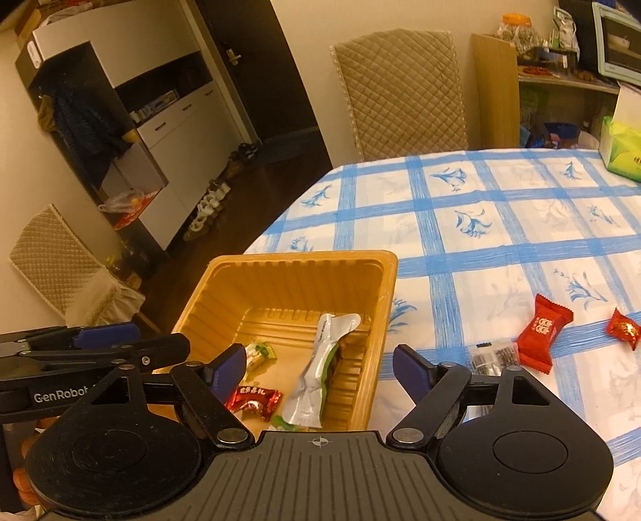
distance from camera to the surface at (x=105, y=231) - 169 cm.
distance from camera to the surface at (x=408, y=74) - 83 cm.
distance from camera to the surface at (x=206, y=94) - 223 cm.
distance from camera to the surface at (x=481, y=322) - 26 cm.
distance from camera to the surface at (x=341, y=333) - 27 cm.
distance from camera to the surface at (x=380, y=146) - 104 cm.
